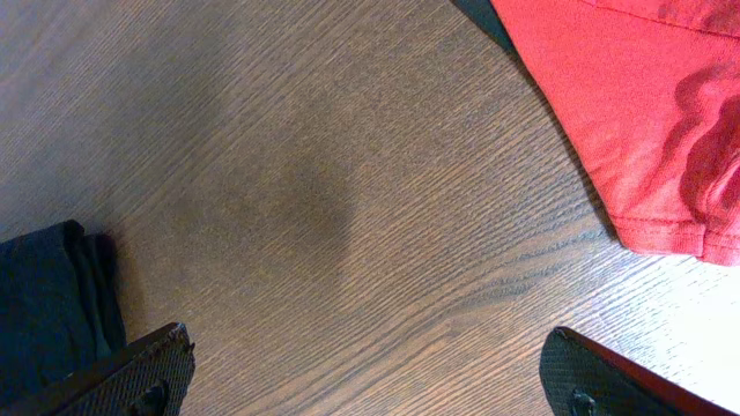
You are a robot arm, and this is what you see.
The forward distance from the fingertips along the tool axis to the black fabric near (60, 316) is 13 cm.
In this image, the black fabric near (60, 316) sits on the gripper's left.
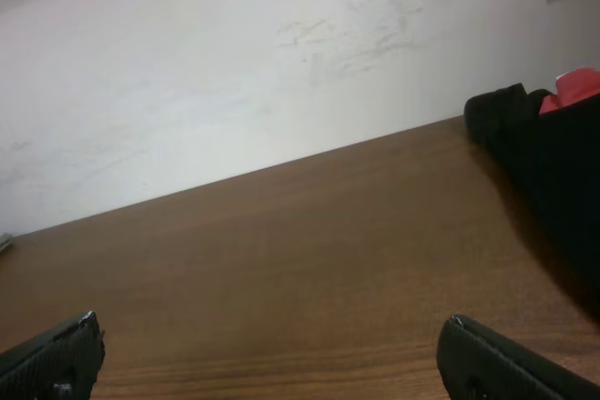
The forward distance from the fingertips along the tool axis to the black fabric near (558, 150) is 29 cm.
In this image, the black fabric near (558, 150) sits on the gripper's right.
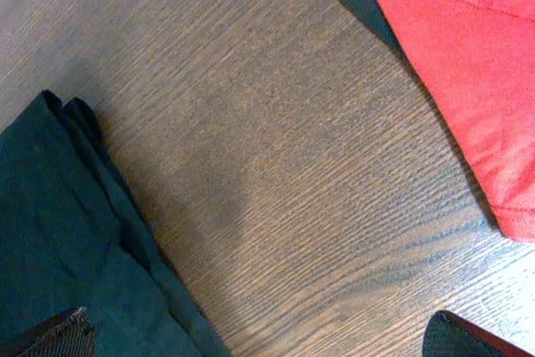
The forward distance from the fingertips along the tool axis to the black fabric near (33, 246) is 15 cm.
In this image, the black fabric near (33, 246) sits on the gripper's left.
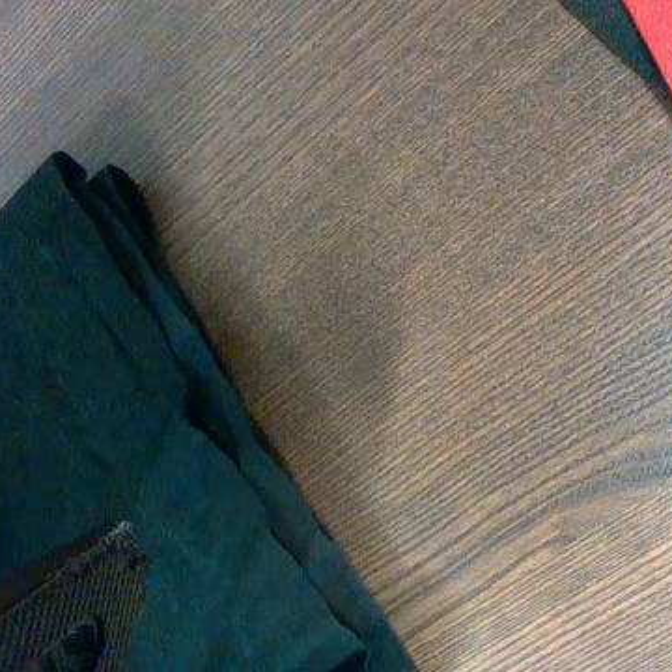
The forward distance from the fingertips along the tool axis to the black fabric near (42, 419) is 15 cm.
In this image, the black fabric near (42, 419) sits on the gripper's left.
